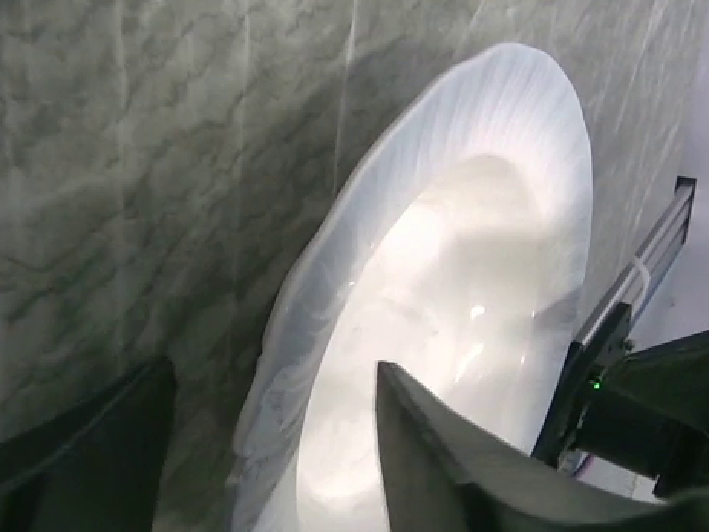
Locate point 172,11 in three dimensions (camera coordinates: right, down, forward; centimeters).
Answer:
(-3.9, -5.5, 12.9)

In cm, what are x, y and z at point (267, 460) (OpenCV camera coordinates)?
(-1.9, 4.1, 12.4)

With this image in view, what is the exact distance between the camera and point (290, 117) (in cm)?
16.5

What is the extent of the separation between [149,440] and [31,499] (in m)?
0.055

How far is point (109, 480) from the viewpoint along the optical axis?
0.095 m

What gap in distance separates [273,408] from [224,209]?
5.7 centimetres

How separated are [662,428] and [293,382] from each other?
14.78 inches

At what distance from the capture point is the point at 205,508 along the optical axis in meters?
0.174

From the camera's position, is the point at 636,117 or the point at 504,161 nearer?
the point at 504,161

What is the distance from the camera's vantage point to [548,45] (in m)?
0.284

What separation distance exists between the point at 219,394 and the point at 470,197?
11.7 centimetres

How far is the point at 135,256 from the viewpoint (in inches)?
5.32

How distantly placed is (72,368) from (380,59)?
128 millimetres

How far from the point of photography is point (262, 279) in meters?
0.171

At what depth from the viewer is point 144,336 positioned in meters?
0.142

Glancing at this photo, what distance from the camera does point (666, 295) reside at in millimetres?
666

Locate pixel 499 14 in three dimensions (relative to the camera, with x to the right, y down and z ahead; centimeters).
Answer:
(5.6, -9.7, 24.2)

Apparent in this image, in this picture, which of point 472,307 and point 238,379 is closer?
point 238,379

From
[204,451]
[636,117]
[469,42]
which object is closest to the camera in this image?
[204,451]

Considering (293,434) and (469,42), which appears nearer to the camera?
(293,434)

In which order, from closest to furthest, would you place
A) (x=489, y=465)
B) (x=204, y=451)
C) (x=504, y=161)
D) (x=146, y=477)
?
(x=489, y=465) → (x=146, y=477) → (x=204, y=451) → (x=504, y=161)

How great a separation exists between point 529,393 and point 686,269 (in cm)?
50.2

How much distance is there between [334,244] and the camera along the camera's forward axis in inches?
4.82
